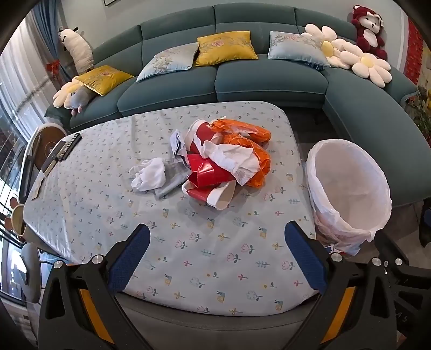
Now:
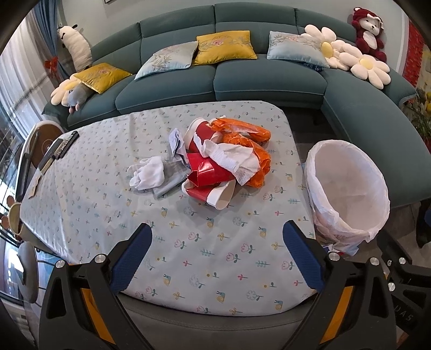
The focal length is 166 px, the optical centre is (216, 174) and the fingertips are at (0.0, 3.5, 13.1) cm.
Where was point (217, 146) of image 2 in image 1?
[217, 147]
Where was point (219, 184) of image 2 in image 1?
[219, 185]
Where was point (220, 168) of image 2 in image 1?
[220, 169]
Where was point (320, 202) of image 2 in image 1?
[321, 202]
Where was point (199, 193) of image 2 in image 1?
[200, 194]
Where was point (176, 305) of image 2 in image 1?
[177, 305]
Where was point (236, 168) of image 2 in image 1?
[236, 168]
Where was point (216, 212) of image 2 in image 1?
[217, 213]
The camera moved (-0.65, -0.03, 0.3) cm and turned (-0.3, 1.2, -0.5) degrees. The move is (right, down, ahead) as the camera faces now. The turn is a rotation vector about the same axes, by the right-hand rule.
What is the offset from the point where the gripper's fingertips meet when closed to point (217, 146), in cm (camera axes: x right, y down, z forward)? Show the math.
Match in image 1: (217, 147)
Lens distortion: small
Without the rotation = (217, 147) rotated by (0.3, -1.2, 0.5) degrees = (214, 146)
Shift in x = 214 - 217 = -3 px, too small to triangulate
Depth: about 28.6 cm
Right of the camera: about 0.3 cm
Down from the camera: about -5.0 cm
From the fingertips = (right, down, depth) - fingertips = (0.3, -5.0, 28.6) - (0.0, 3.5, 13.1) = (0.3, -8.5, 15.5) cm
Between the fingers? no
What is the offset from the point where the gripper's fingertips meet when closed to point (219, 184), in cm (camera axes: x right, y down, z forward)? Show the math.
Match in image 1: (219, 185)
Lens distortion: small
Without the rotation = (219, 185) rotated by (0.3, -1.2, 0.5) degrees = (215, 184)
Shift in x = 215 - 219 = -4 px, too small to triangulate
Depth: about 29.5 cm
Right of the camera: about 0.7 cm
Down from the camera: about 1.7 cm
From the fingertips = (right, down, depth) - fingertips = (0.7, 1.7, 29.5) - (0.0, 3.5, 13.1) = (0.7, -1.8, 16.4) cm
Between the fingers? no
